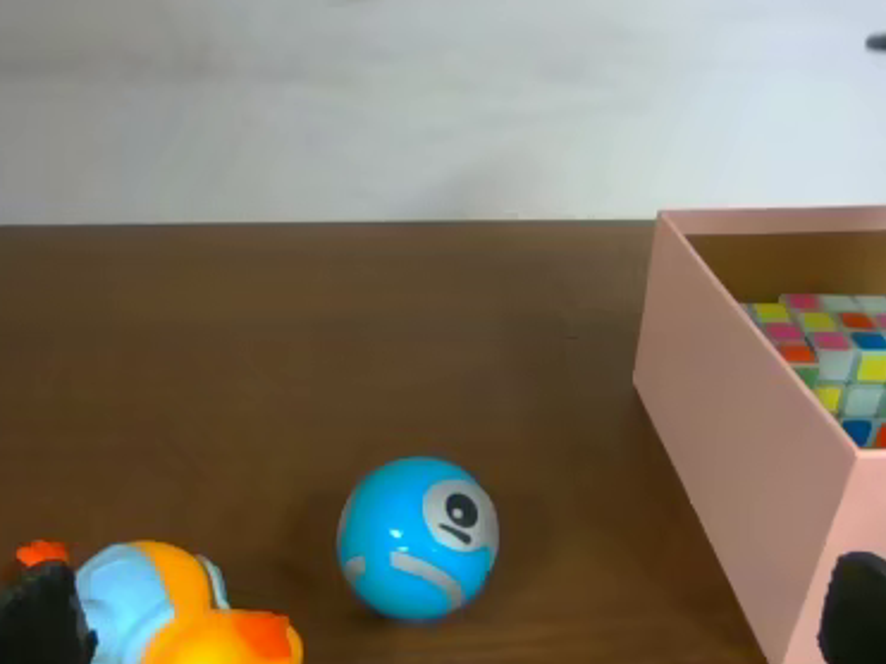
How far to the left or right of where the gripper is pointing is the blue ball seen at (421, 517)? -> 13 mm to the left
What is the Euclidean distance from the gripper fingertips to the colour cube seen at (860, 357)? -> approx. 312 mm
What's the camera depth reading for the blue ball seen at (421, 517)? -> approx. 262 mm
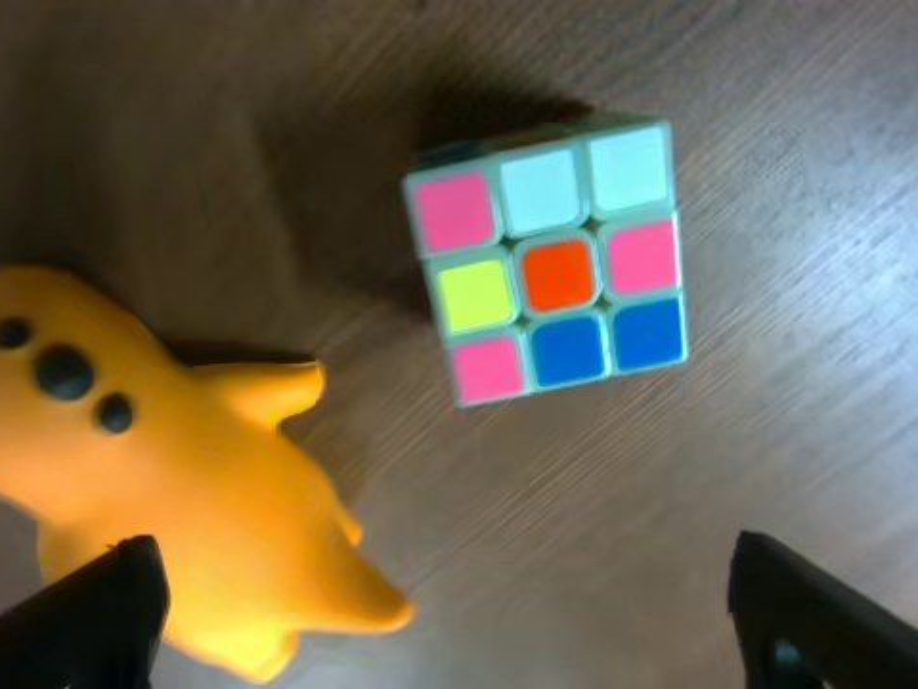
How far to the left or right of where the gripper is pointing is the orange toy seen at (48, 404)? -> 90 mm to the left
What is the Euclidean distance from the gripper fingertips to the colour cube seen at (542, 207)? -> approx. 77 mm
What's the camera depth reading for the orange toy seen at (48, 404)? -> approx. 144 mm
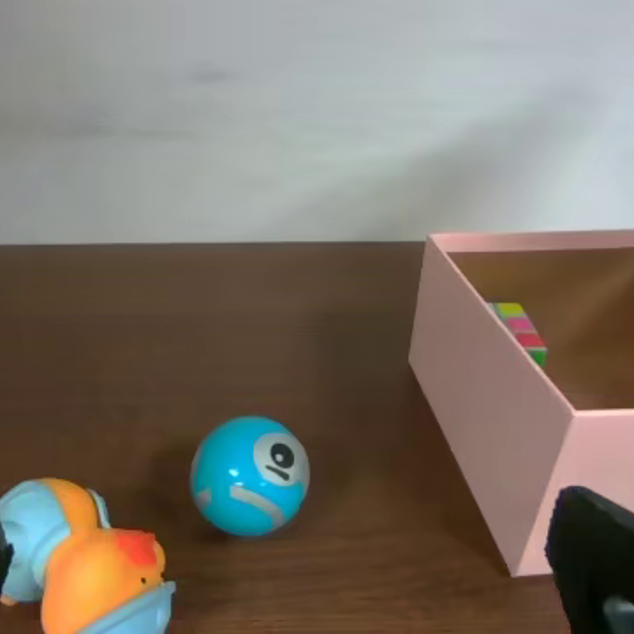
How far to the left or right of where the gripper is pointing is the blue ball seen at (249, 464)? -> 15 mm to the left
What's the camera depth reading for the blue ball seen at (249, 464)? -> approx. 260 mm
